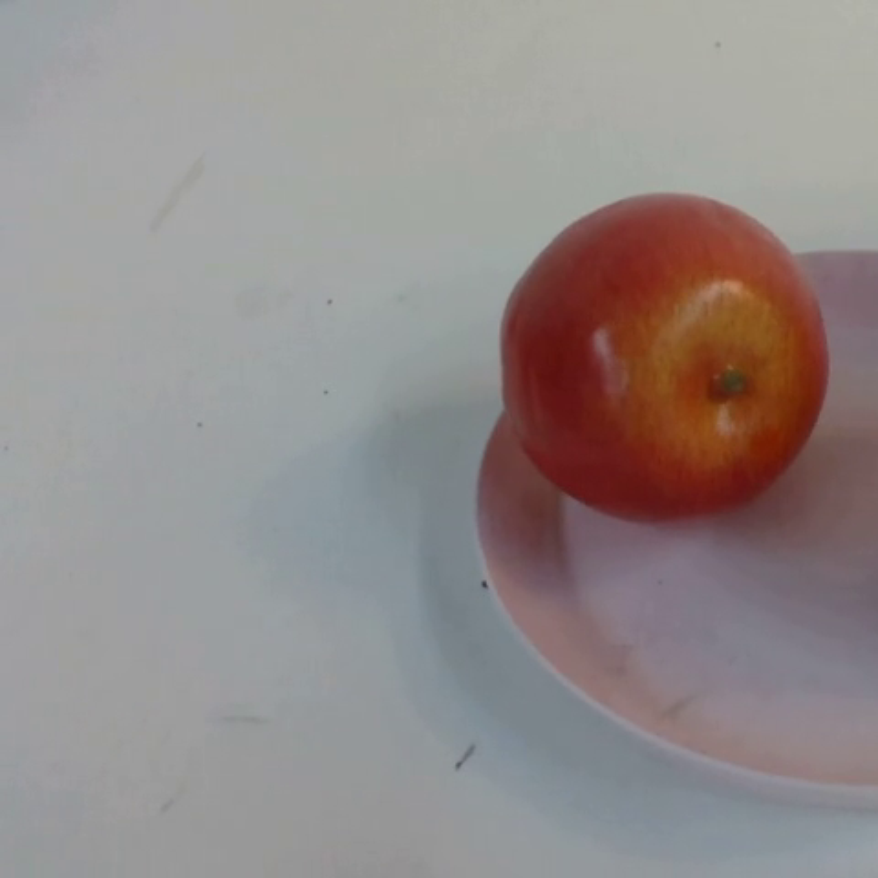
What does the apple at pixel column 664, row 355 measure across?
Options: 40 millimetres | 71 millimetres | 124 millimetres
71 millimetres
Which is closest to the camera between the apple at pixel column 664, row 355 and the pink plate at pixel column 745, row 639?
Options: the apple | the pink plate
the apple
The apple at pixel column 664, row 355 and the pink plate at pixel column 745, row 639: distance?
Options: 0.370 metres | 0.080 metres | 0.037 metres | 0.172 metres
0.080 metres
